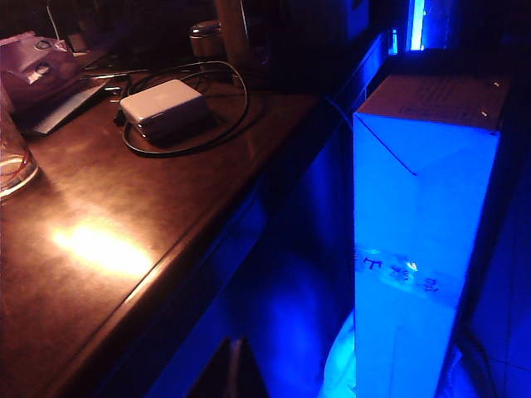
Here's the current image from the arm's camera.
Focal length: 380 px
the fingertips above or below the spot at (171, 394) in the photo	Above
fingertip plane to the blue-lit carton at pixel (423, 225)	236 mm
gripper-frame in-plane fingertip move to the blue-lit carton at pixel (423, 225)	Right 151 mm and down 130 mm
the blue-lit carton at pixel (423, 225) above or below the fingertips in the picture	Above
